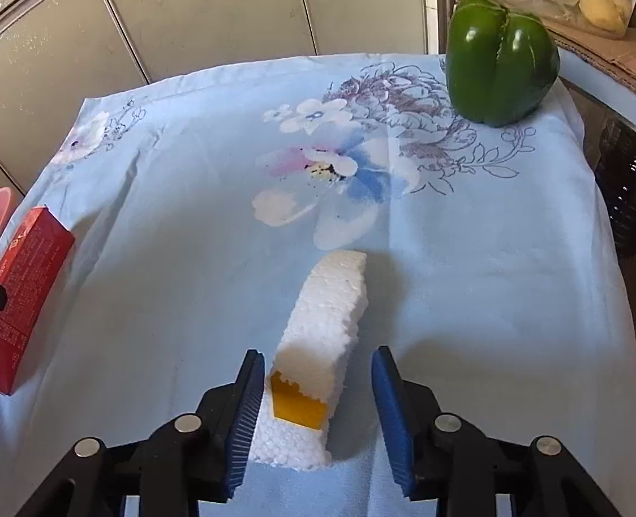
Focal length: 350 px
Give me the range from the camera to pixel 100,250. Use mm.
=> 215
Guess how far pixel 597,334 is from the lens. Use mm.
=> 119
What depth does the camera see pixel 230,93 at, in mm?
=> 286
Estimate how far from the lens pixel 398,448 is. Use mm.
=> 77
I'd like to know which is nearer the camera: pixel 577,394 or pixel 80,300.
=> pixel 577,394
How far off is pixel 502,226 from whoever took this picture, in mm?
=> 165
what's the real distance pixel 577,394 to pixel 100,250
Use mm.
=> 293
